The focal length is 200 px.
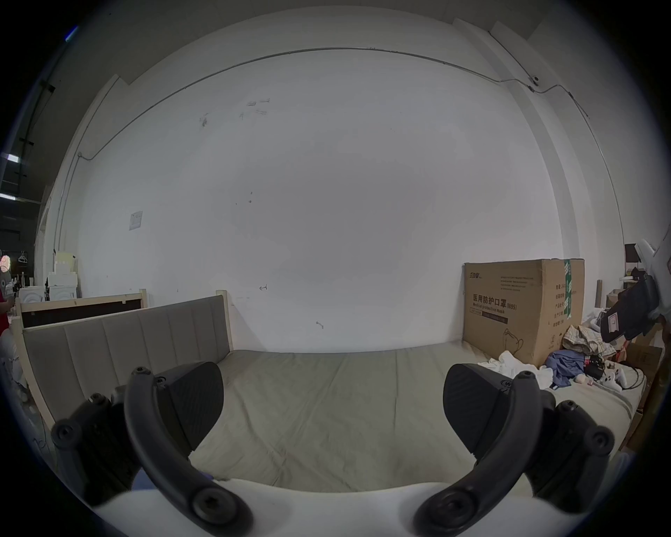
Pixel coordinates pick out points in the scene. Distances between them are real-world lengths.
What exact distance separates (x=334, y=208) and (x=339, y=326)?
69.0cm

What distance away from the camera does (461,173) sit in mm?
1102

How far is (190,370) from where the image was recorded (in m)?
0.060

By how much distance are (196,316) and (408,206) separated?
1325mm

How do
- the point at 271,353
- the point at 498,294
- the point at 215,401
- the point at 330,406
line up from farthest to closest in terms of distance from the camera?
the point at 271,353 > the point at 498,294 > the point at 330,406 > the point at 215,401

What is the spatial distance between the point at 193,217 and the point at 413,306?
5.210 ft

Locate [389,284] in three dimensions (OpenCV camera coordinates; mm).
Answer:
(310, 89, 1122)

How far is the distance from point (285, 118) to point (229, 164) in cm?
52.5

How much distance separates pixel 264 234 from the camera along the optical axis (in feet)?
3.759

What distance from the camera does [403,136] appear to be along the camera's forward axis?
3.681ft

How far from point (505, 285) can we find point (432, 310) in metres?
0.482

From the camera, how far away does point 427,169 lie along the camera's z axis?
1114 mm

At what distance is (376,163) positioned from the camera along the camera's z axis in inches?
44.40

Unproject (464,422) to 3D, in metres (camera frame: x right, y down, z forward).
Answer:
(0.057, 0.068, 0.058)

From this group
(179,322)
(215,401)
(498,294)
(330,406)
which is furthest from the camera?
(498,294)

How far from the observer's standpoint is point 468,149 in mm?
1096

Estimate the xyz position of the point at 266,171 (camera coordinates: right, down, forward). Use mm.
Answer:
(-450, -637, 1149)

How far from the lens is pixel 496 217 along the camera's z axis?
1093mm

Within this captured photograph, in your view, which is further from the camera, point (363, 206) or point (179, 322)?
point (363, 206)

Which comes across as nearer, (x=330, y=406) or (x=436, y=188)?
(x=330, y=406)

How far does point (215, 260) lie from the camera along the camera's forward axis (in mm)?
1148

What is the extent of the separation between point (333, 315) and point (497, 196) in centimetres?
145.6
